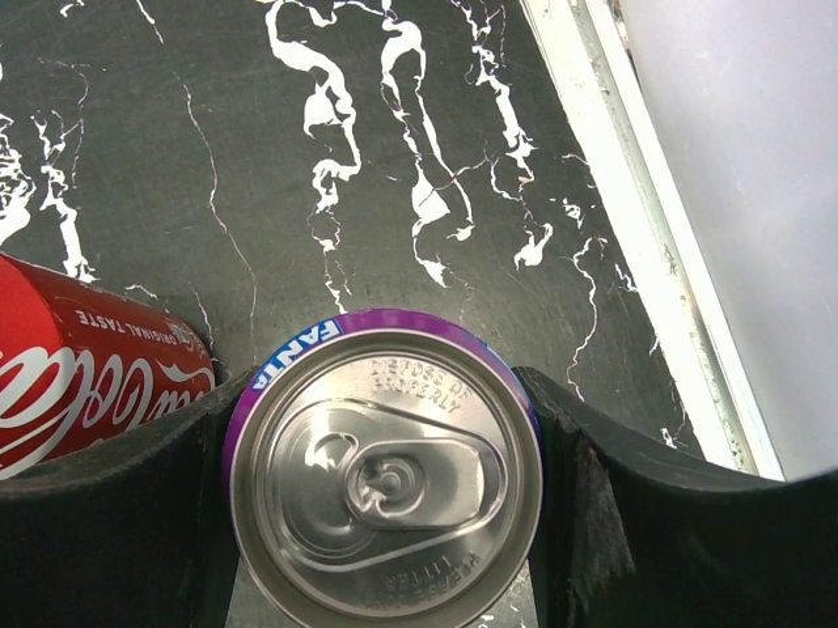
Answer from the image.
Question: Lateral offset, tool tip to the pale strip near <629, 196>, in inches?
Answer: 4.1 inches to the right, approximately.

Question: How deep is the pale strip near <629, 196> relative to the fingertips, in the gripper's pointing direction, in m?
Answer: Approx. 0.105 meters.

